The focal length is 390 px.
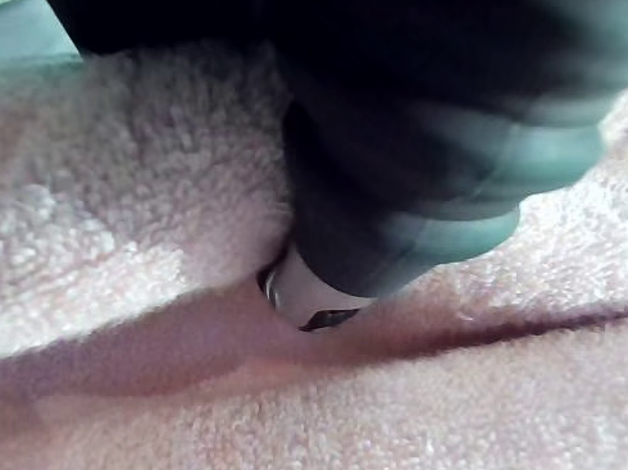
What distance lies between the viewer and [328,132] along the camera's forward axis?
0.227ft

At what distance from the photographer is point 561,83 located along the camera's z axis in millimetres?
53

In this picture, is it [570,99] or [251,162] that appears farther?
[251,162]

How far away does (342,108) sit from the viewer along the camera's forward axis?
64mm

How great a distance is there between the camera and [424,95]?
5.7 cm

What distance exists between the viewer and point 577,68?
0.169ft

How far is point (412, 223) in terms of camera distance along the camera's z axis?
72mm

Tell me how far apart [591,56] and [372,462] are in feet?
0.270

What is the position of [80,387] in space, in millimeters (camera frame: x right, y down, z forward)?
(-65, 43, 106)

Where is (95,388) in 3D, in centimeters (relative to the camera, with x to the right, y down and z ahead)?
(-6.0, 4.2, 10.4)

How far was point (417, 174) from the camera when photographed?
0.210 ft

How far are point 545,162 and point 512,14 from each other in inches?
1.05

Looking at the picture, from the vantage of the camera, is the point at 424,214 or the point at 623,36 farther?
the point at 424,214

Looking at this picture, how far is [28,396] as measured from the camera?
10.8 centimetres

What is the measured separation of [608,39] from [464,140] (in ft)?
0.064

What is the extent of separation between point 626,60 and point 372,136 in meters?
0.034

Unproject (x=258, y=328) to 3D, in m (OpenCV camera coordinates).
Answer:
(-0.015, 0.025, 0.102)

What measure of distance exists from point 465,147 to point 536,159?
1.3 cm

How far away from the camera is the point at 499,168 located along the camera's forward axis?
0.062 metres

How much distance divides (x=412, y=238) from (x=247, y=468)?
0.063 meters

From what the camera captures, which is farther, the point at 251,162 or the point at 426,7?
the point at 251,162
